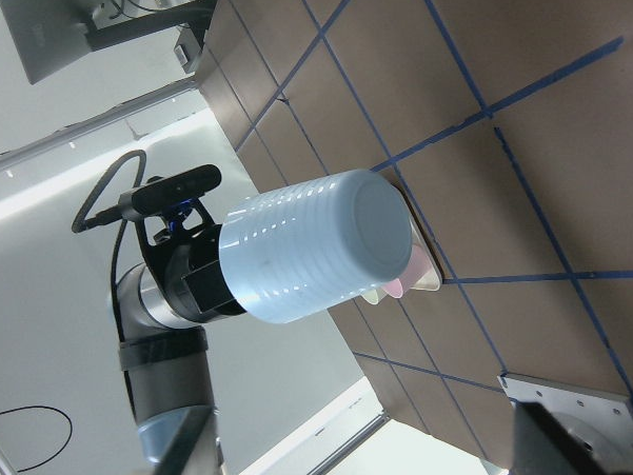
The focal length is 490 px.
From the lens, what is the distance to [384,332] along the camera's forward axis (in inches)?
48.38

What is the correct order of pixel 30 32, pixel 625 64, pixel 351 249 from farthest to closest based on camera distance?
1. pixel 30 32
2. pixel 625 64
3. pixel 351 249

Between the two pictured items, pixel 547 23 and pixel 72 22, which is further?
pixel 72 22

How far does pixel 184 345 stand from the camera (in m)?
0.462

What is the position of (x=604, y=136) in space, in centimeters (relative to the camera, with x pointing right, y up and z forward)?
(29.3, 10.3, 49.4)

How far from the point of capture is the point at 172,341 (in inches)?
17.98

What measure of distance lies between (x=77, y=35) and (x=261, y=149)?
0.499 m

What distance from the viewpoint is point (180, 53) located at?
1.410m

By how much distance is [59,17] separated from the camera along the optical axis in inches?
41.43

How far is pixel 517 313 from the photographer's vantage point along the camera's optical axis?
2.483 ft

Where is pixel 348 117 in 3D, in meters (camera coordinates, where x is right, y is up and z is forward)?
(0.056, 0.212, 0.866)

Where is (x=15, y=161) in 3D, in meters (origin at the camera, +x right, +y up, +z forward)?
(-0.758, 0.191, 1.243)

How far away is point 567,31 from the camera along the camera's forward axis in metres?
0.470

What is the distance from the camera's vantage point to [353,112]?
33.30 inches

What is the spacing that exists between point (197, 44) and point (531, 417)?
132.3cm

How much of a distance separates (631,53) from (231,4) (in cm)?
80.0

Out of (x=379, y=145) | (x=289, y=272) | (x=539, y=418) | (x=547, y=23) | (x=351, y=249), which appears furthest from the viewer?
(x=379, y=145)

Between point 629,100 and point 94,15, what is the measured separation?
111.3 cm

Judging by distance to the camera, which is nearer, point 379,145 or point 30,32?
point 379,145

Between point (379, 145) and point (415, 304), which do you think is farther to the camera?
point (415, 304)

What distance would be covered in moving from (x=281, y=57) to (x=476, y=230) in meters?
0.507

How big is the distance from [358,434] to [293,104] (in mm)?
1053

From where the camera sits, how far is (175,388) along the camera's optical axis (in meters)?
0.451
